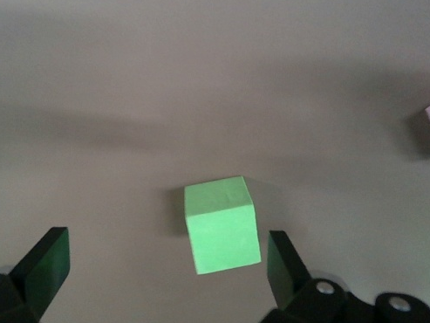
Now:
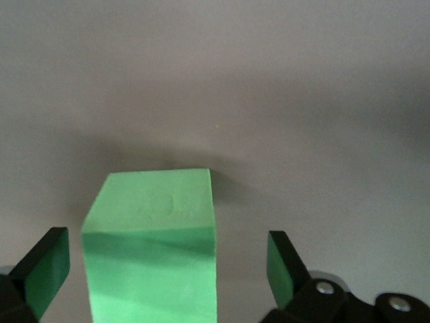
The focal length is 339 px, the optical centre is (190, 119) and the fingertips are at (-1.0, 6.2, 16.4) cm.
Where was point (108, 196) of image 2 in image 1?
[191, 199]
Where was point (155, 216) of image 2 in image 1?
[221, 205]
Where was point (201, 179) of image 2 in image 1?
[239, 182]
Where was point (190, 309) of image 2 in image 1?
[245, 251]
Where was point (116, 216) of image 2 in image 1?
[200, 208]
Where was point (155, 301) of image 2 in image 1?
[229, 248]
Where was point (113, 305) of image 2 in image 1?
[206, 254]
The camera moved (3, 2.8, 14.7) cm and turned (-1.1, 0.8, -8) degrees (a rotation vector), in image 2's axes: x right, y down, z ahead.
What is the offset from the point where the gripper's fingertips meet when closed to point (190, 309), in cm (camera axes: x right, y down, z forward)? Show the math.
In image 1: (245, 251)
Lens distortion: small
With the camera's turn undone = (245, 251) rotated by (1.1, -0.8, 8) degrees = (222, 249)
Shift in y = 249 - 309 = -60 px
Pixels from centre = 249 - 119 = 130 px
Depth = (focal length × move down - pixels from centre × move ahead) / shift = (339 × 2.8 - 130 × 14.7) / (-60) = (949.2 - 1911) / (-60) = -961.8 / (-60) = 16.0 cm
Right of the camera = (x - centre x) × depth / focal length = (190 - 190) × 16.0 / 339 = 0.0 cm
Down from the camera = (y - centre y) × depth / focal length = (309 - 119) × 16.0 / 339 = 9.0 cm
Offset = (right, down, depth) - fingertips = (0.0, 9.0, 16.0) - (-1.0, 6.2, 16.4) = (1.0, 2.8, -0.4) cm
Is that point where the fingertips would close? no
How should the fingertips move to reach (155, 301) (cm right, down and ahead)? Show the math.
In image 1: (229, 248)
Lens distortion: small
With the camera's turn undone = (229, 248) rotated by (1.1, -0.8, 8) degrees = (206, 244)
Shift in y = 244 - 301 = -57 px
Pixels from centre = 244 - 119 = 125 px
Depth = (focal length × move down - pixels from centre × move ahead) / shift = (339 × 2.8 - 125 × 14.7) / (-57) = (949.2 - 1837.5) / (-57) = -888.3 / (-57) = 15.6 cm
Right of the camera = (x - centre x) × depth / focal length = (155 - 190) × 15.6 / 339 = -1.6 cm
Down from the camera = (y - centre y) × depth / focal length = (301 - 119) × 15.6 / 339 = 8.4 cm
Offset = (right, down, depth) - fingertips = (-1.6, 8.4, 15.6) - (-1.0, 6.2, 16.4) = (-0.6, 2.2, -0.8) cm
Is that point where the fingertips would close? no
